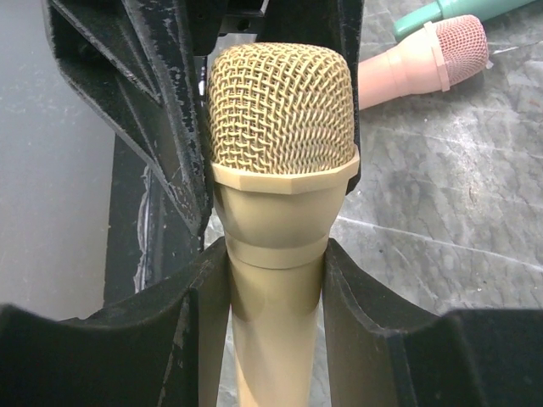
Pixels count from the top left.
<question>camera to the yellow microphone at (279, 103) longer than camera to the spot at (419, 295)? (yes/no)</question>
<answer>no</answer>
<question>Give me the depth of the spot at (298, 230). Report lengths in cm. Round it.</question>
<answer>approx. 11 centimetres</answer>
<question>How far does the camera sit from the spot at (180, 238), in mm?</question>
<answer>approx. 355 millimetres</answer>
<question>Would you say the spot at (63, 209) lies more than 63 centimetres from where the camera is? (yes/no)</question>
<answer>no</answer>
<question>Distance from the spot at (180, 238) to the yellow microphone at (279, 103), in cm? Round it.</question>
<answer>approx. 28 centimetres</answer>
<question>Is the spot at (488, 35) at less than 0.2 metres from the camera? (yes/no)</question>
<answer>no</answer>
